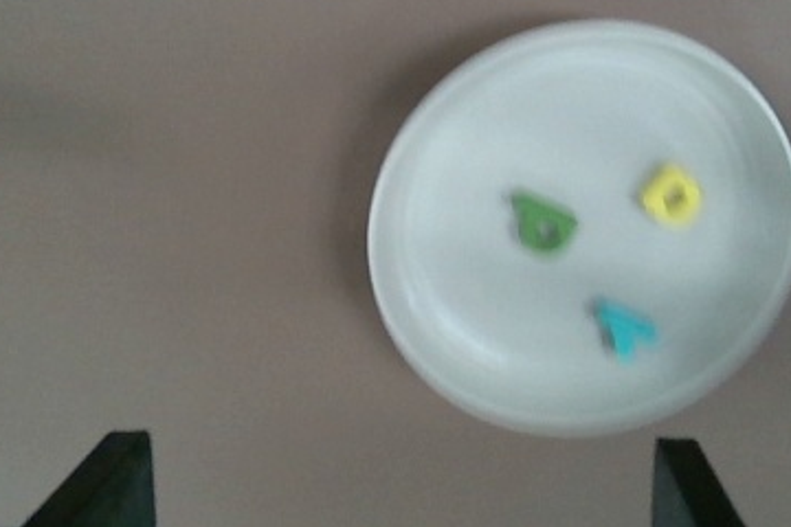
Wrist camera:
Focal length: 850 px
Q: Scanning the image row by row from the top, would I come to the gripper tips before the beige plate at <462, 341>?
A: No.
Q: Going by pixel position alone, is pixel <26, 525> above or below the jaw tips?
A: Pixel <26, 525> appears below the jaw tips in the camera image.
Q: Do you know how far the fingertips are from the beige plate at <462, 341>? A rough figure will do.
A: 10 in from the fingertips.
